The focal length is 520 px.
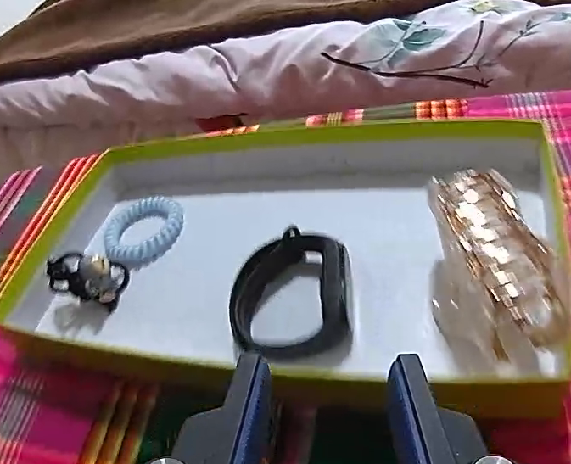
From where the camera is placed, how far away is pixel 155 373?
21.6cm

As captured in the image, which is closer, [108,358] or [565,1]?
[108,358]

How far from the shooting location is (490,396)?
16.1cm

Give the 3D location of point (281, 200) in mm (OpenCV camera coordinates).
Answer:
(-2, -18, 300)

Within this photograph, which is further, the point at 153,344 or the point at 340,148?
the point at 340,148

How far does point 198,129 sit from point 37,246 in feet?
1.37

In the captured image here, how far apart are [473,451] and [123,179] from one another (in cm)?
31.6

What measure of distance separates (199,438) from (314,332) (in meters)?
0.14

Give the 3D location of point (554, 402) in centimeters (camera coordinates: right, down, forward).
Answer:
(9.2, 5.9, 15.7)

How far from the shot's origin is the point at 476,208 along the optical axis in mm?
191

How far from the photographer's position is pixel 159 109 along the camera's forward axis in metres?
0.66

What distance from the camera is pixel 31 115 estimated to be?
0.70 meters

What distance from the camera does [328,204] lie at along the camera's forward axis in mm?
287

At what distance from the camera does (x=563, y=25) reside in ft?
1.60

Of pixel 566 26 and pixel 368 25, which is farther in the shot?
pixel 368 25

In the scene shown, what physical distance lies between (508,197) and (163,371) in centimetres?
15.9

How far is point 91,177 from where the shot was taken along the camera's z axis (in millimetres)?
330
